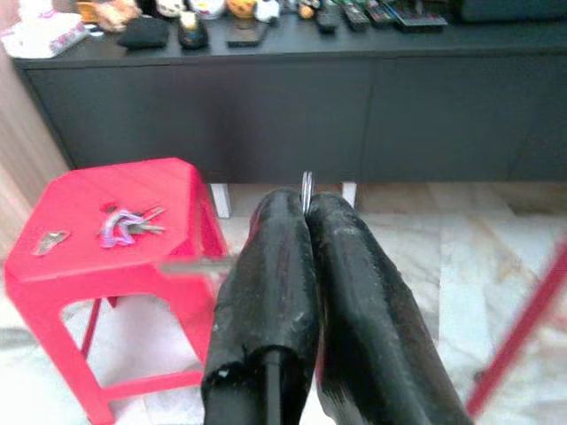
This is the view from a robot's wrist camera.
camera-to-pixel [19, 147] distance (centimetres):
82.6
pixel [449, 174] distance from lens (centimetres):
95.6
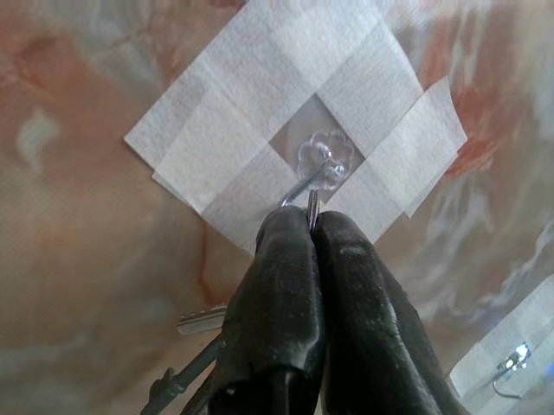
camera-to-pixel [491, 253] distance (centimetres):
19.9
pixel [61, 389] distance from lens (centimetres):
12.9
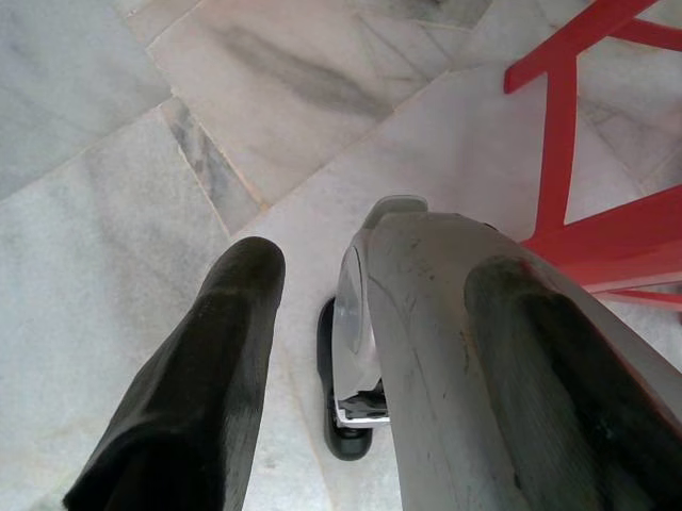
camera-to-pixel [228, 316] distance (centimetres):
6.8
pixel [382, 72] distance from lens (centimetres):
61.4
